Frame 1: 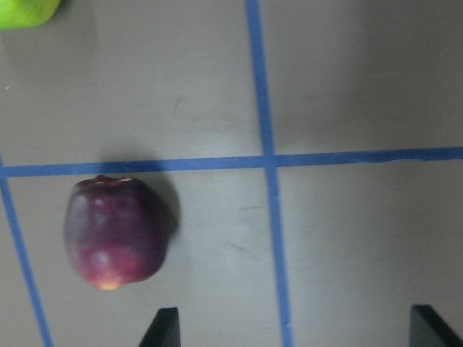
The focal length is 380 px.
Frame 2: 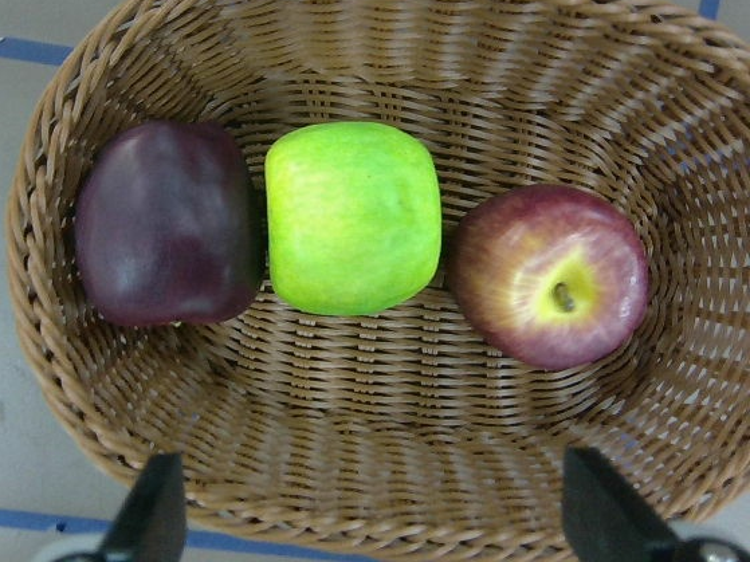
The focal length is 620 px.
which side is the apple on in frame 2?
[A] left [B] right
B
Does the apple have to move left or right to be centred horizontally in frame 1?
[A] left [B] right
B
